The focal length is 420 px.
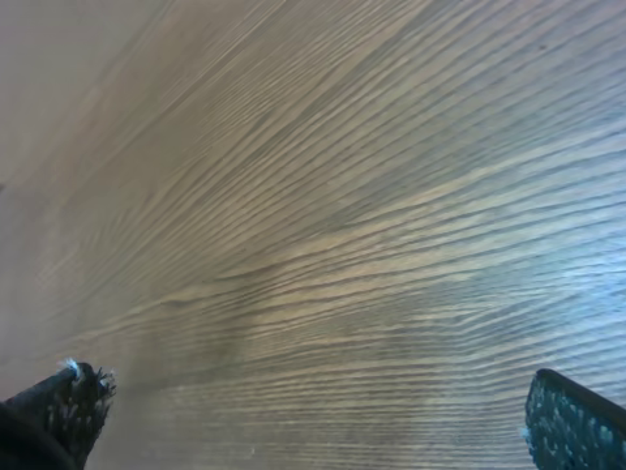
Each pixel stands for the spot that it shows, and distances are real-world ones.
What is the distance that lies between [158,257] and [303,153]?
20.2cm

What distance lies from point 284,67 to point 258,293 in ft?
0.598

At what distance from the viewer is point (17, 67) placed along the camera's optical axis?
60.2 cm

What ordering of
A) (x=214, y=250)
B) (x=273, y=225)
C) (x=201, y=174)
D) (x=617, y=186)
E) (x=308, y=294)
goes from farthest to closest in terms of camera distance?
1. (x=201, y=174)
2. (x=214, y=250)
3. (x=273, y=225)
4. (x=308, y=294)
5. (x=617, y=186)

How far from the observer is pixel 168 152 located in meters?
0.448

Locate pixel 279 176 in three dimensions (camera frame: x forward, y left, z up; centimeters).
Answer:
(32.5, 2.5, 4.4)

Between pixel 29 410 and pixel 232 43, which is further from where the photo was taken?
pixel 232 43

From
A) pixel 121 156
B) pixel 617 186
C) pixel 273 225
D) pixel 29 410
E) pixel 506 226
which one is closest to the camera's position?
pixel 29 410

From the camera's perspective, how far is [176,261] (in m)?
0.401

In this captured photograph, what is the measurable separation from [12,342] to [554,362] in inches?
30.78

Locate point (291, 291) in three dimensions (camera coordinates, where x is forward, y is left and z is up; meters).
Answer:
(0.297, 0.015, -0.040)

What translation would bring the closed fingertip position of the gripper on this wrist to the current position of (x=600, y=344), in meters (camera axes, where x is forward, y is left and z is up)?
(0.079, -0.118, -0.011)

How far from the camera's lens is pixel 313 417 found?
0.871 ft

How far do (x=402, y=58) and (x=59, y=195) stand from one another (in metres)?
0.592

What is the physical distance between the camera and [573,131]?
0.637 feet

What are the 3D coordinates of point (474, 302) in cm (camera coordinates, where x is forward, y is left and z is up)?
(21.2, -8.1, -3.4)

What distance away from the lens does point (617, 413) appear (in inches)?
2.73

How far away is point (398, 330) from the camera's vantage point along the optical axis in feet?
0.777

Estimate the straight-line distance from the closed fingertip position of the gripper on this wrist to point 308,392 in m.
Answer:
0.189

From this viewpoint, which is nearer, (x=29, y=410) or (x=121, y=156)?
(x=29, y=410)

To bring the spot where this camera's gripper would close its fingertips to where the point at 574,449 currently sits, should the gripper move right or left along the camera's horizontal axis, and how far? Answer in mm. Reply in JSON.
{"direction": "right", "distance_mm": 47}

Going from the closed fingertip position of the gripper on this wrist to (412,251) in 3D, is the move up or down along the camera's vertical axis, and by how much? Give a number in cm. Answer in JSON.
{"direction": "up", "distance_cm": 2.5}

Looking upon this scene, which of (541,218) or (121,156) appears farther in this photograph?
(121,156)

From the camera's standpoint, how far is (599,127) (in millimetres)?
187

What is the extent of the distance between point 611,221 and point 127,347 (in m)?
0.427

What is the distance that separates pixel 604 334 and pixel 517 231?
0.058 meters

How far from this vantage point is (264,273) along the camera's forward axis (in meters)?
0.318
